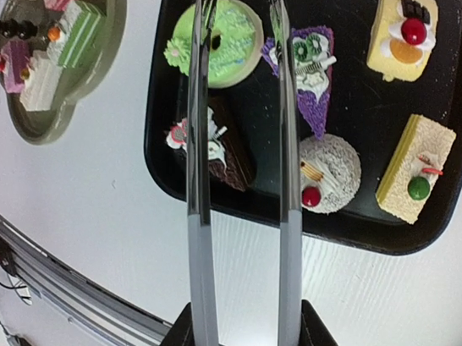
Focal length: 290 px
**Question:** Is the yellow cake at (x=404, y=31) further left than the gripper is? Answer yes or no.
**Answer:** no

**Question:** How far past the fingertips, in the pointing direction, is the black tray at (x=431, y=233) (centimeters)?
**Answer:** 7.2

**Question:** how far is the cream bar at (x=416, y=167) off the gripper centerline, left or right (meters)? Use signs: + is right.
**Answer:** 0.102

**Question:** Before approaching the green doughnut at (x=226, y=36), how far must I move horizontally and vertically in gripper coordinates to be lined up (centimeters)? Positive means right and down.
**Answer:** (-1.4, -8.6)

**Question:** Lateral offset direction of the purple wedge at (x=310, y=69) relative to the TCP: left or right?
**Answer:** right

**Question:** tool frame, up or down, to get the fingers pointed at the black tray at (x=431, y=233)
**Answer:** down

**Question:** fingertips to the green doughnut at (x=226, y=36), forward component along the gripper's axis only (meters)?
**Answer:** 0.141

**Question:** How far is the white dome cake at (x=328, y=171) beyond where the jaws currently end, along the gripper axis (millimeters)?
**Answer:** 98

